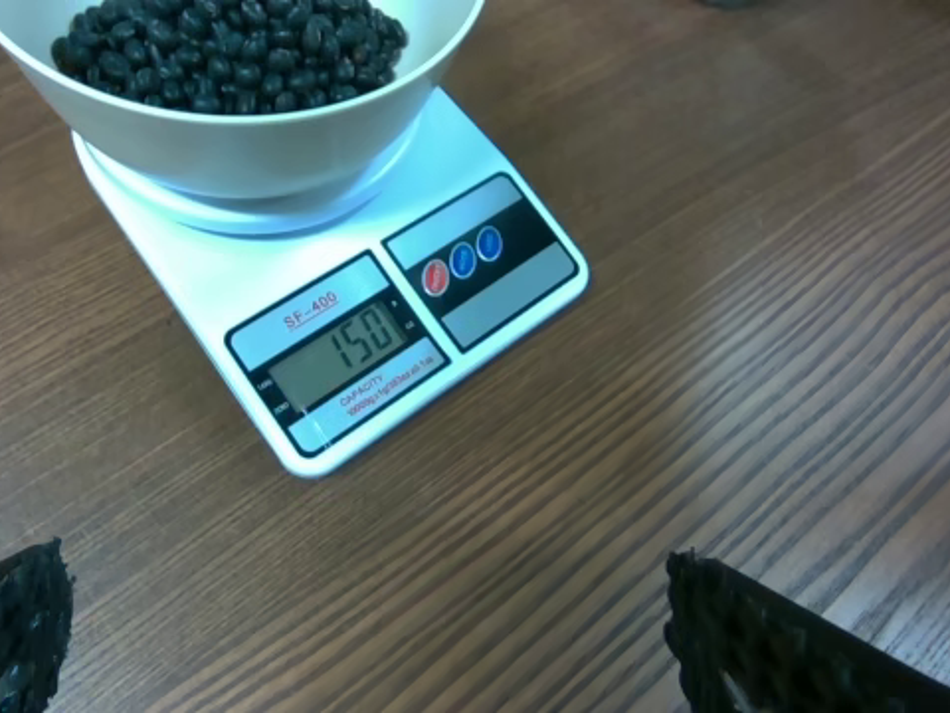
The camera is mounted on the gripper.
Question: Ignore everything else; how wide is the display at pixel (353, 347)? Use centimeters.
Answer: Width-wise, the display at pixel (353, 347) comes in at 2.0 centimeters.

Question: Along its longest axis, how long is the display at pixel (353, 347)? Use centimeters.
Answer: The physical length of the display at pixel (353, 347) comes to roughly 5.1 centimeters.

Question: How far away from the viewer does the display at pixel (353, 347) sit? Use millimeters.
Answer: The distance from the camera to the display at pixel (353, 347) is 242 millimeters.

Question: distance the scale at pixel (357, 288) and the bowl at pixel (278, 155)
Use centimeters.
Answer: The distance of the scale at pixel (357, 288) from the bowl at pixel (278, 155) is about 7.2 centimeters.

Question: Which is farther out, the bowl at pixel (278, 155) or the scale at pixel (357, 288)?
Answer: Of the bowl at pixel (278, 155) and the scale at pixel (357, 288), the one with the larger depth is the scale.

